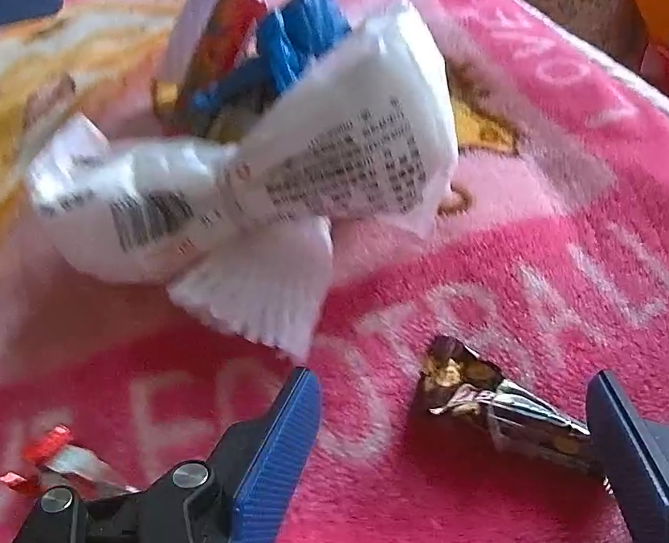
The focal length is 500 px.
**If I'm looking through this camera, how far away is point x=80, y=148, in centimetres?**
16.7

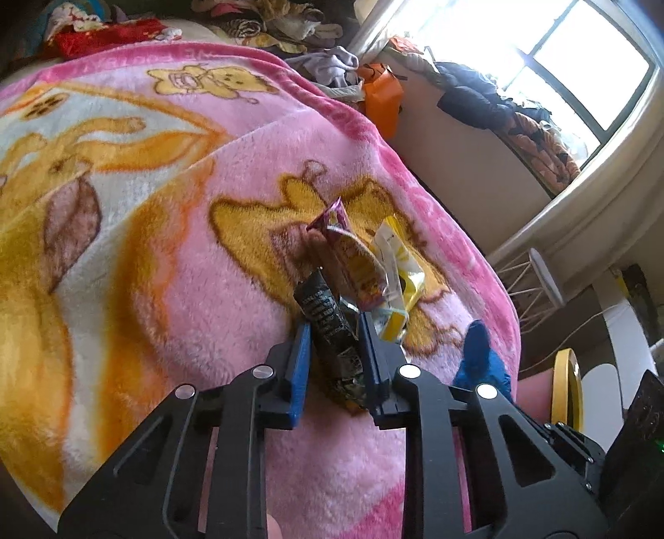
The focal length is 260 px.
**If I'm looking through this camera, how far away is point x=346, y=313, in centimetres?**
12.6

